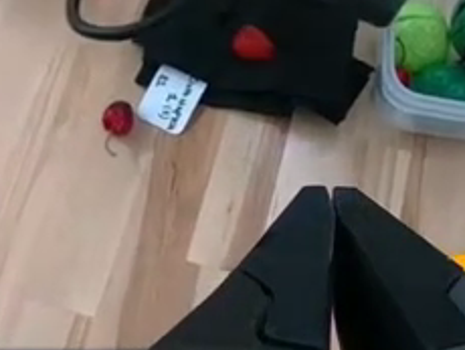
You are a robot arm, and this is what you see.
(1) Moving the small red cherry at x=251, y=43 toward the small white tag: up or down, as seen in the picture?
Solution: down
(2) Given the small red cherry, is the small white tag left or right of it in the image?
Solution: left
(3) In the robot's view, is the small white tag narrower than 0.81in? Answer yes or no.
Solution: No
